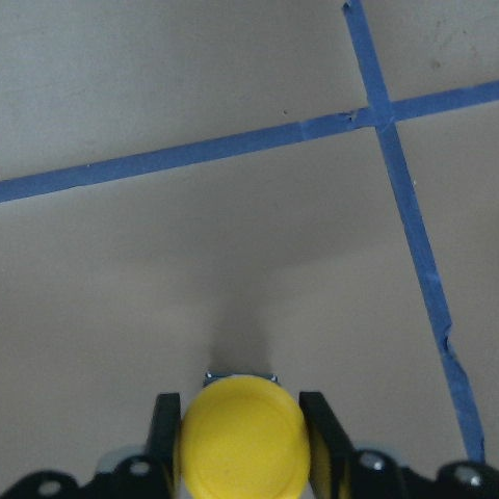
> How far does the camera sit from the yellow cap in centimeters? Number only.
13.9
